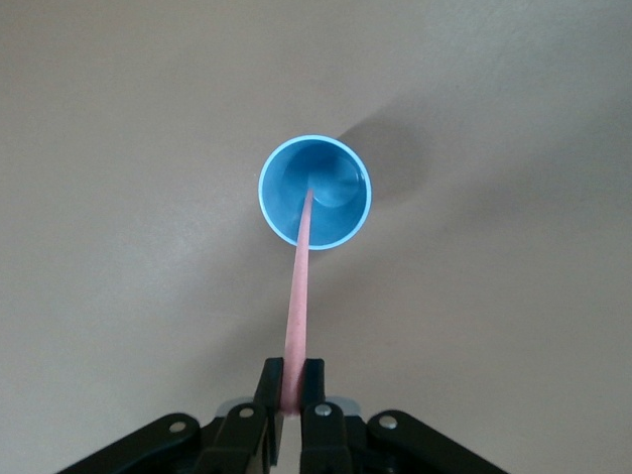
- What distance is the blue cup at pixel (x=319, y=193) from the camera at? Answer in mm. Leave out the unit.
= 359
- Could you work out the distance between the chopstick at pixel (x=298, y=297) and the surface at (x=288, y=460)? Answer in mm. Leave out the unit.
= 340
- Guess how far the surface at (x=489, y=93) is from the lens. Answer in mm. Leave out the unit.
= 330
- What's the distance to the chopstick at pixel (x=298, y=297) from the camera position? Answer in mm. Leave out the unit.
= 190
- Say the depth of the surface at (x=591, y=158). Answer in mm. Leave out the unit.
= 328
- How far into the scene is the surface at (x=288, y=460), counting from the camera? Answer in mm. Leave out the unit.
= 443
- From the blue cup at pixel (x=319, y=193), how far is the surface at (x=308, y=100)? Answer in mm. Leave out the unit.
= 85
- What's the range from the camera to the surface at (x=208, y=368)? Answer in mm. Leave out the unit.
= 442
